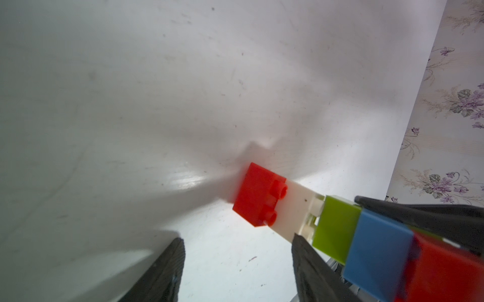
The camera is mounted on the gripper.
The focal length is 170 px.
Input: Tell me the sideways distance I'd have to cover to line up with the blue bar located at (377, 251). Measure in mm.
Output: Probably 65 mm right.
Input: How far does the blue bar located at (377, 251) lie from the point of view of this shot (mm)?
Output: Somewhere near 79 mm.
